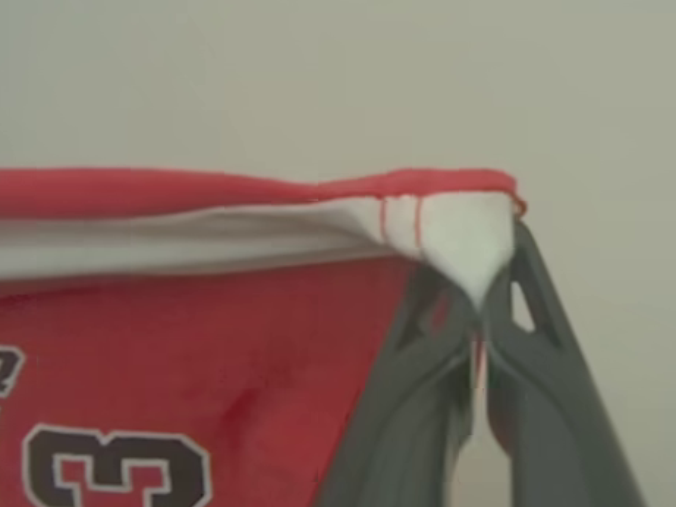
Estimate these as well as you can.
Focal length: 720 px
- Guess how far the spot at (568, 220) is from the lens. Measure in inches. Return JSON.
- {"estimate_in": 13.3}
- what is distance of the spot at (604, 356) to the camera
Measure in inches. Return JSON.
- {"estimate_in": 13.2}
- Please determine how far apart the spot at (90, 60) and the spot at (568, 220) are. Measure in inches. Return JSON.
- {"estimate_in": 11.2}
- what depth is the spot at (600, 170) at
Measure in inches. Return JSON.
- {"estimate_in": 13.5}
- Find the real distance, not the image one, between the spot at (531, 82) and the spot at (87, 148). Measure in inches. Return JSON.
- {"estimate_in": 9.2}
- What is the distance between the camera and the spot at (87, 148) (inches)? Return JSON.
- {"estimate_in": 15.9}
